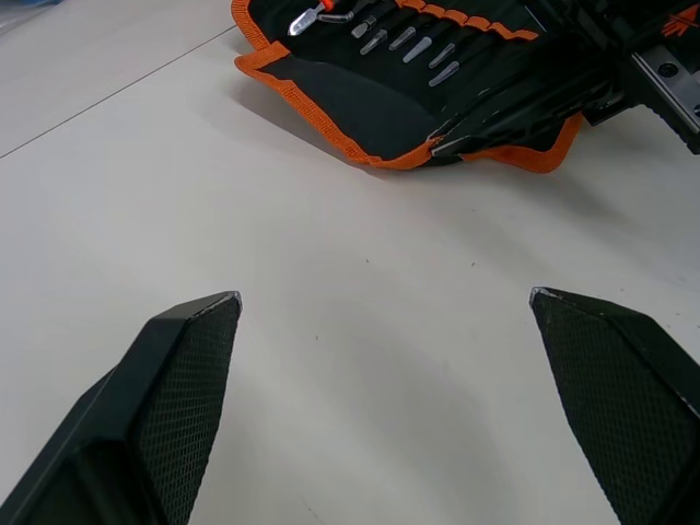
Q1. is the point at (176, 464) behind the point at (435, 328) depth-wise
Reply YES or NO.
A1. NO

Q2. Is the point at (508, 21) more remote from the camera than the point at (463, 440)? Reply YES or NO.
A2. YES

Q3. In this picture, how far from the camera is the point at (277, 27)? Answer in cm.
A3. around 25.9 cm

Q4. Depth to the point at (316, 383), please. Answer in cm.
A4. around 14.8 cm

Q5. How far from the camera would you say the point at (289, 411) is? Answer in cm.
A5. around 14.1 cm

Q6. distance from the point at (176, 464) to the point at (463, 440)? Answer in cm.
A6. around 9.6 cm

